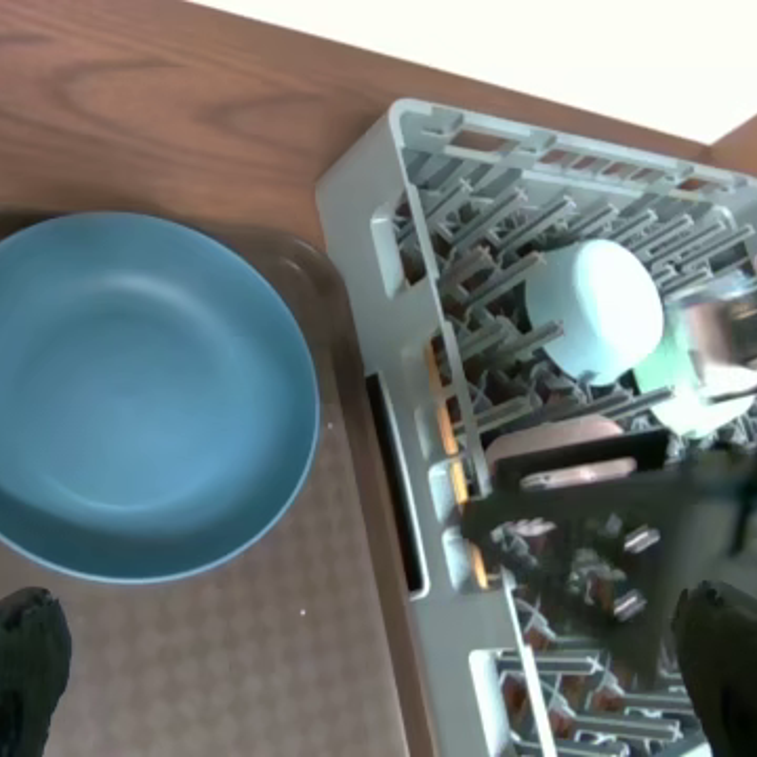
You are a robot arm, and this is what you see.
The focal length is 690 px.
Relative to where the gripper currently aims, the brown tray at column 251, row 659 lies 7 centimetres to the left and 24 centimetres down.
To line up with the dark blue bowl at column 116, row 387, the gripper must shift left.
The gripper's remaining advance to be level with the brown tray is 21 centimetres.
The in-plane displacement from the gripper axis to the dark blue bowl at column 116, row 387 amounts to 14 centimetres to the left and 11 centimetres down.
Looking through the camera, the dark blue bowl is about 40 centimetres away.
